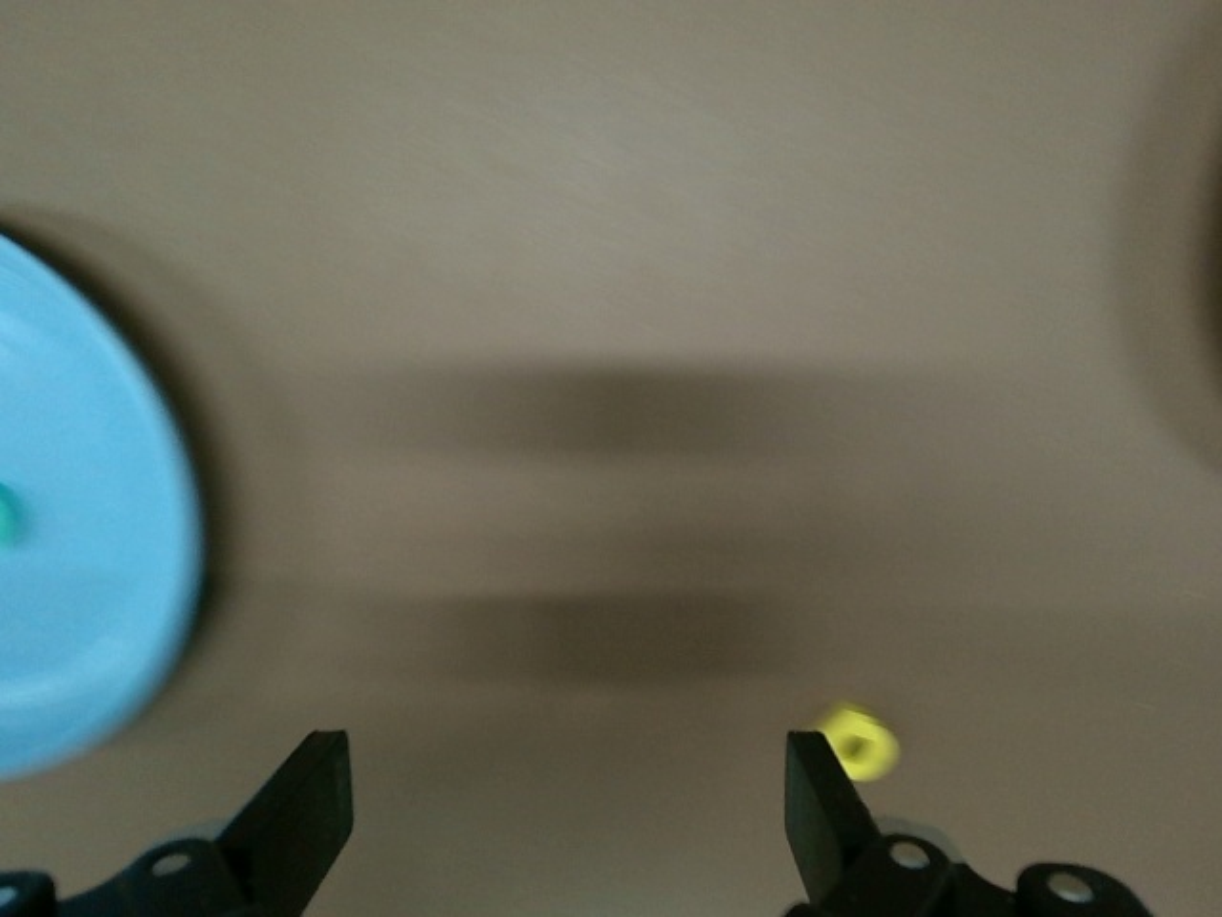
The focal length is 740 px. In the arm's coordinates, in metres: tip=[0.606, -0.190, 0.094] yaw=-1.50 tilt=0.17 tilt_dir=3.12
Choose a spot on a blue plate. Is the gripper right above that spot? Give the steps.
Blue plate: pixel (100, 497)
Spot straight below the gripper: (592, 566)
Gap right in the picture ≈ -0.169 m
Gap up in the picture ≈ 0.031 m
Picture right, in the arm's axes = (cos(yaw), sin(yaw)) = (cos(-1.50), sin(-1.50)) = (0.071, -0.997)
Picture up, in the arm's axes = (-sin(yaw), cos(yaw)) = (0.997, 0.071)
Move = gap right * picture right + gap up * picture up = -0.169 * (0.071, -0.997) + 0.031 * (0.997, 0.071) = (0.019, 0.171) m
Target = tip + move = (0.606, -0.190) + (0.019, 0.171) = (0.625, -0.019) m
Length of the move = sqrt(0.019^2 + 0.171^2) = 0.172 m
Lined up (within 0.02 m)? 0.172 >= 0.02, so no
